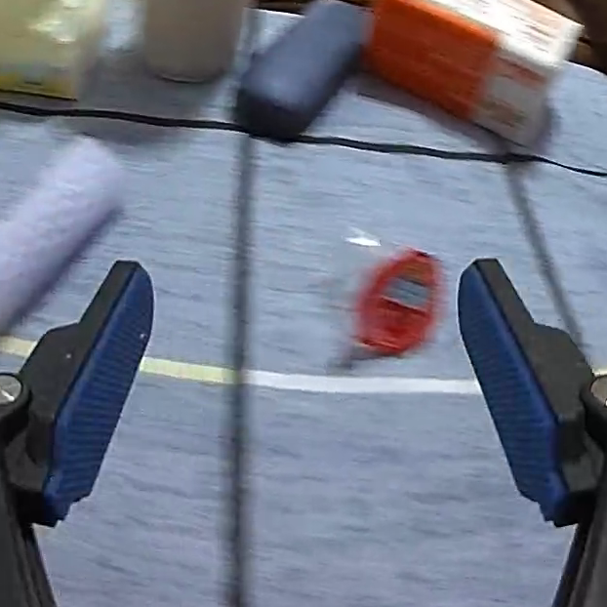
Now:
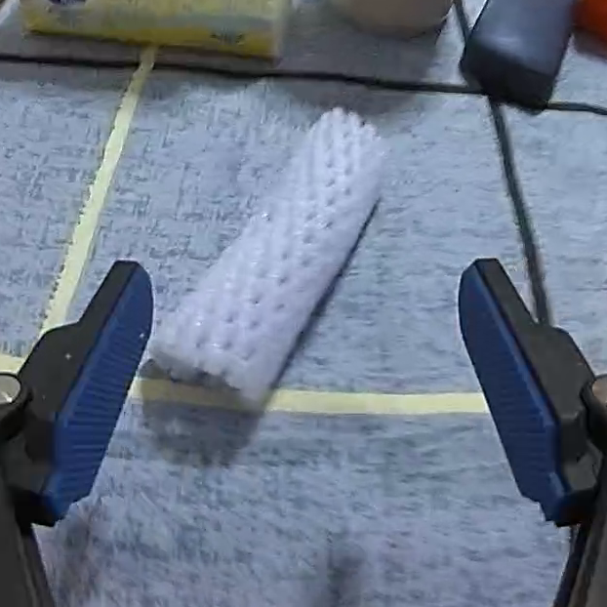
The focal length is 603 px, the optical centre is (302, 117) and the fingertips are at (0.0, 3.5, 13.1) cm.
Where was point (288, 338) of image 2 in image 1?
[15, 302]
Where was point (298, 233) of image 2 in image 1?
[25, 224]
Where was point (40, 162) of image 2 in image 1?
out of view
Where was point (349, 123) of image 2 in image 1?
[92, 149]
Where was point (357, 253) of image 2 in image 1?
[88, 247]
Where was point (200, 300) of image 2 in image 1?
out of view
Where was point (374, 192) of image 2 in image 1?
[107, 204]
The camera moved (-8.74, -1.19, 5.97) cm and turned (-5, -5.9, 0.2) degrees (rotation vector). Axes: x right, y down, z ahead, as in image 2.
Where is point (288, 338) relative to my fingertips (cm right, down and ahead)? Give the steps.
Same point in image 1: (15, 302)
Lens distortion: too large to triangulate
Depth by eye ≈ 16.3 cm
Right of the camera ≈ -0.4 cm
Down from the camera ≈ 6.3 cm
Offset = (right, down, depth) − fingertips = (-0.4, 6.3, 16.3) − (0.0, 3.5, 13.1) = (-0.4, 2.8, 3.2) cm
Is that point where the fingertips would close? no
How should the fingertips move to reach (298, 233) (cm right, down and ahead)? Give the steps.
Same point in image 1: (25, 224)
Lens distortion: too large to triangulate
Depth by eye ≈ 17.8 cm
Right of the camera = (x − centre x) × depth ÷ focal length = (298 − 302) × 17.8 ÷ 603 = -0.1 cm
Down from the camera = (y − centre y) × depth ÷ focal length = (233 − 117) × 17.8 ÷ 603 = 3.4 cm
Offset = (right, down, depth) − fingertips = (-0.1, 3.4, 17.8) − (0.0, 3.5, 13.1) = (-0.1, -0.1, 4.7) cm
Is that point where the fingertips would close? no
